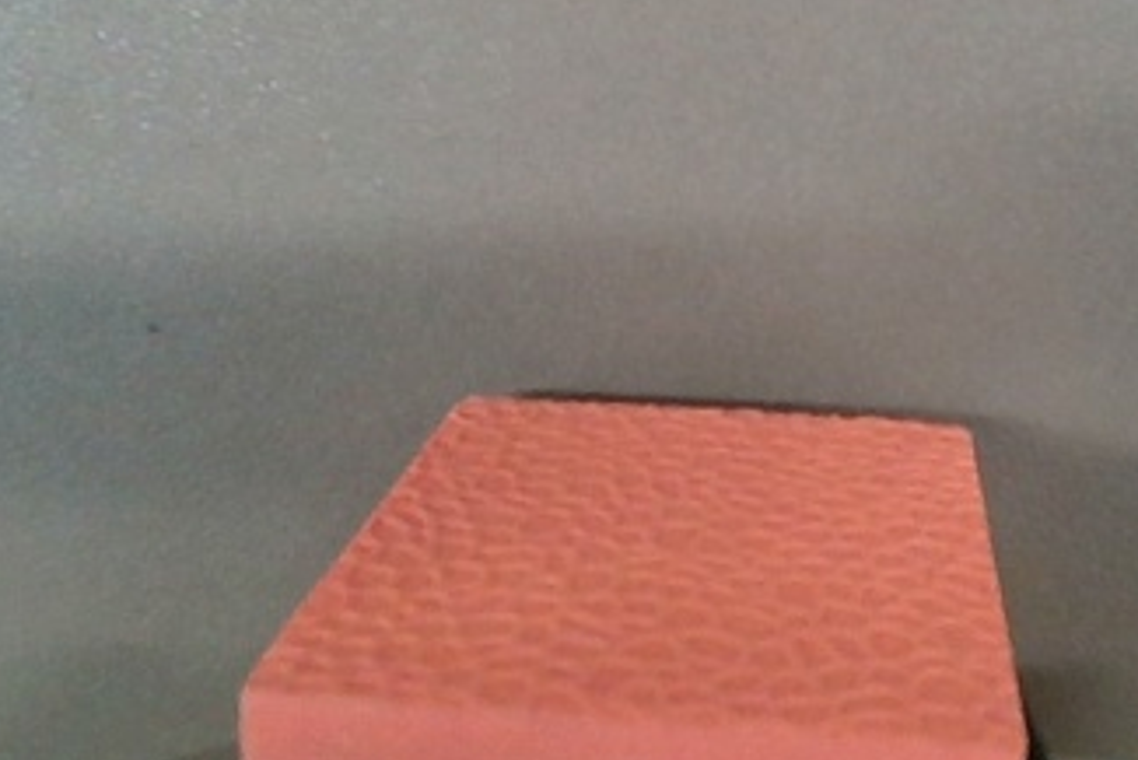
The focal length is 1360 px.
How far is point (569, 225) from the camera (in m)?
0.158
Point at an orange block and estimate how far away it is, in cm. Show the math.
Pixel: (667, 628)
Edge pixels: (296, 614), (1009, 650)
Span in the image = sqrt((1009 - 296)**2 + (650 - 614)**2) = 714 px
True span ~ 6.1 cm
Distance from the camera = focal length * true span / span in the image = 1360 * 6.1 / 714 = 11.6 cm
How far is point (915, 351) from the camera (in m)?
0.156
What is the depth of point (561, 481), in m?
0.141
